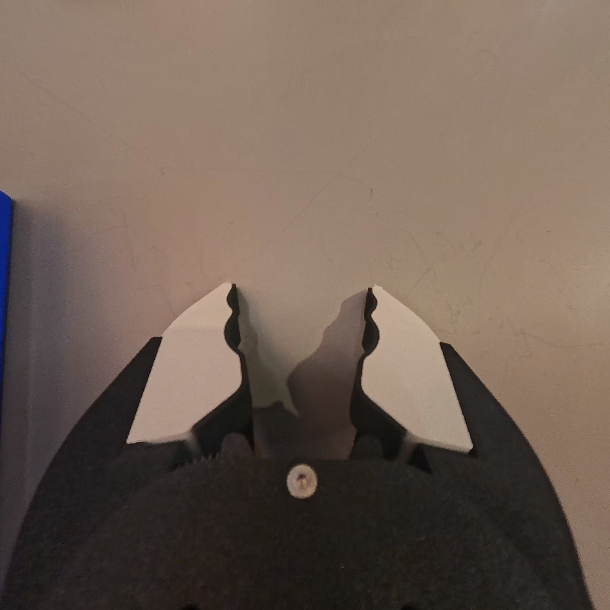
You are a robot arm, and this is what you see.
The range from the camera to the plain beige tabletop located at (297, 132) is 6.4 in.
The estimated depth of the surface at (146, 406) from the camera is 2.6 in.
As the crow flies, the surface at (396, 291) to the plain beige tabletop located at (297, 132) is 4.7 in.
The surface at (396, 291) sits 5.8 in from the camera.
From where the picture was taken, the surface at (480, 257) is about 5.9 in away.
Seen from the camera, the surface at (284, 390) lies at a depth of 5.4 in.
By my estimate, the surface at (521, 408) is 5.4 in from the camera.
In this image, the depth of the surface at (597, 404) is roughly 5.4 in.
